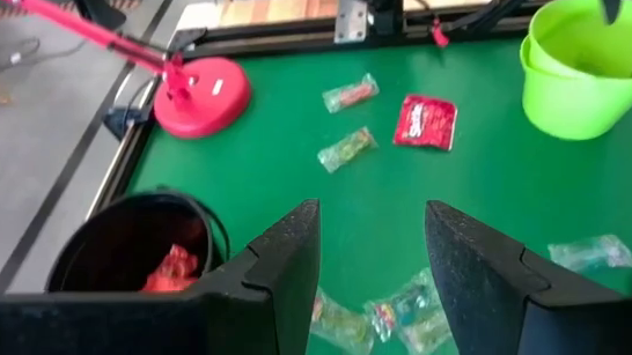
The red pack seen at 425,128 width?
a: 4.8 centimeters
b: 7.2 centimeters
b
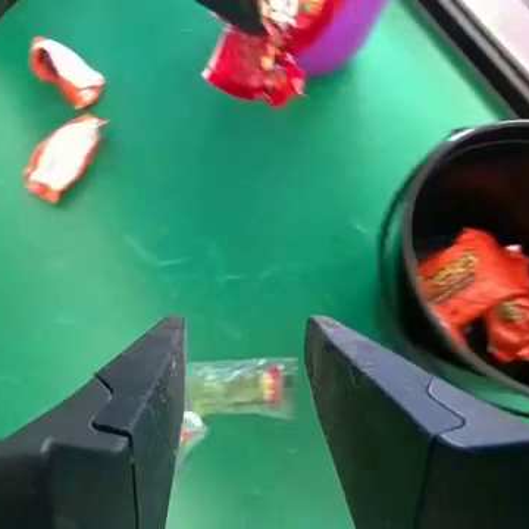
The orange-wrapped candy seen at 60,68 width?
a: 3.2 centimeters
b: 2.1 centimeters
a
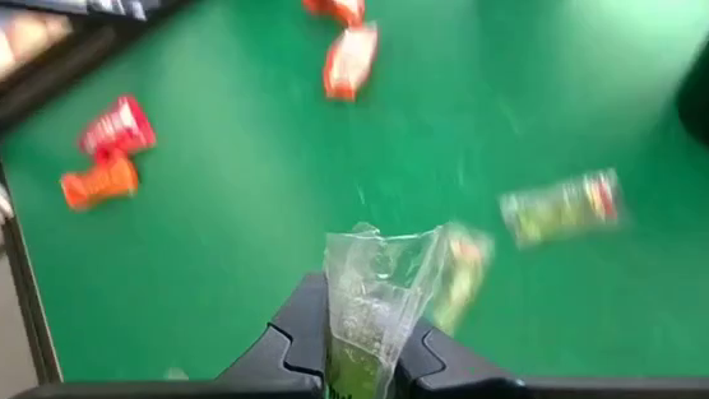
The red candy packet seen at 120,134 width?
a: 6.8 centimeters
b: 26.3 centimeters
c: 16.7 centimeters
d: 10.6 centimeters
a
